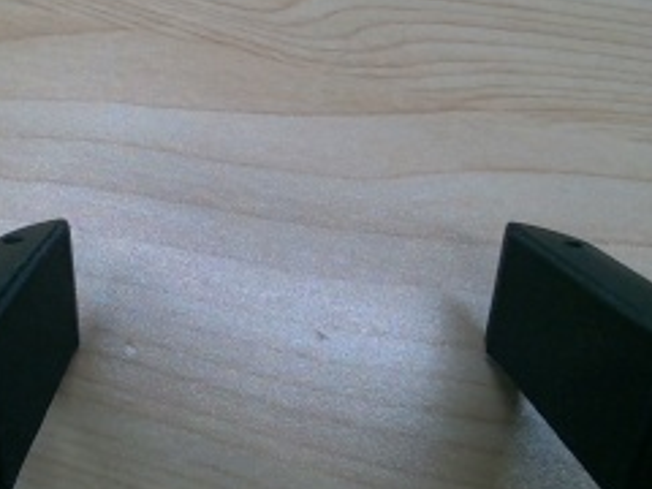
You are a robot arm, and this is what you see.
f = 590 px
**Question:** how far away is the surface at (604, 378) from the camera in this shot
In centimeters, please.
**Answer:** Around 7.5 centimeters.

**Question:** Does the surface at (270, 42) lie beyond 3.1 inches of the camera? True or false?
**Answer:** True.

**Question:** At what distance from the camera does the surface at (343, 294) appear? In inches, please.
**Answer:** Around 4.3 inches.

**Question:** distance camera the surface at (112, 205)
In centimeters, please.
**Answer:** Around 11.0 centimeters.

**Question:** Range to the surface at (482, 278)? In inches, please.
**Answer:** Around 4.5 inches.

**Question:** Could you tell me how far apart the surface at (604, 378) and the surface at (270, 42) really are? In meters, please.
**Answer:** Around 0.098 meters.

